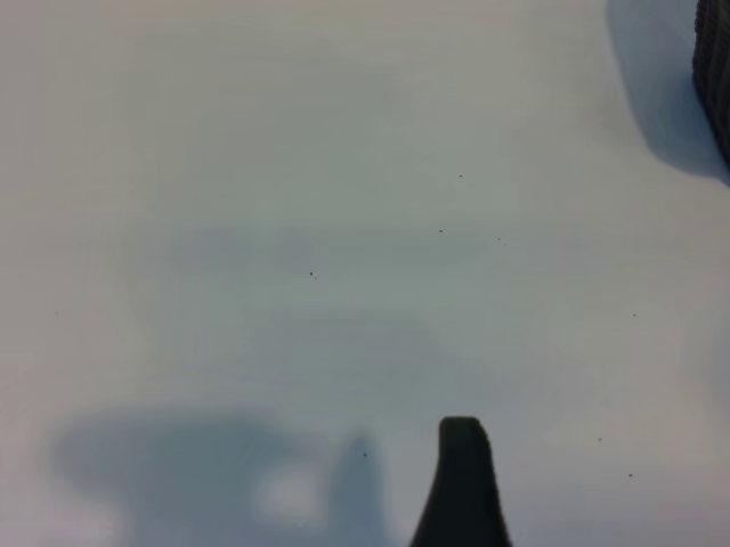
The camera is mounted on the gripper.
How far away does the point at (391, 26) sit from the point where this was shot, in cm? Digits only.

44

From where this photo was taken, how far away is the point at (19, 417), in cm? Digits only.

28

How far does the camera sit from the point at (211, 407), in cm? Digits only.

28

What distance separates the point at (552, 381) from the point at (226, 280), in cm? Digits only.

18

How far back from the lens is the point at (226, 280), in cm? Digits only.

32

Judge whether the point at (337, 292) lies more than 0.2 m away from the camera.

yes

